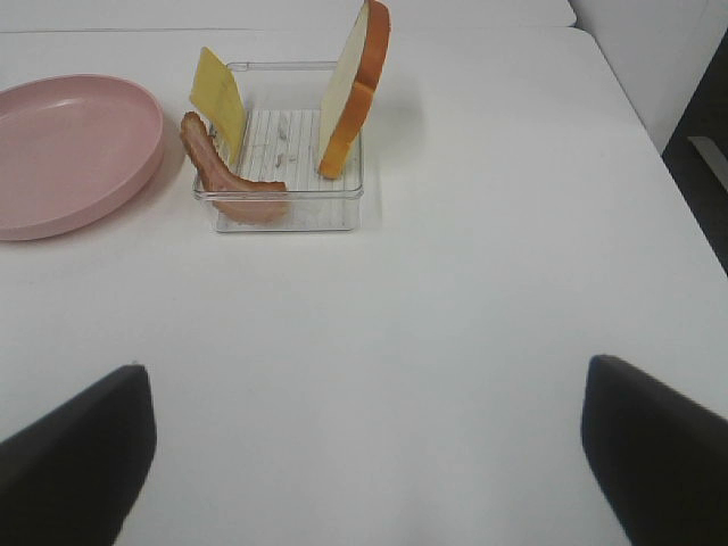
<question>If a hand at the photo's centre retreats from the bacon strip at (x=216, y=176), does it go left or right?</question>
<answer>right</answer>
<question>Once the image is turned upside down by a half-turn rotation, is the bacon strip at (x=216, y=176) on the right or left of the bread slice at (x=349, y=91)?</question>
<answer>right</answer>
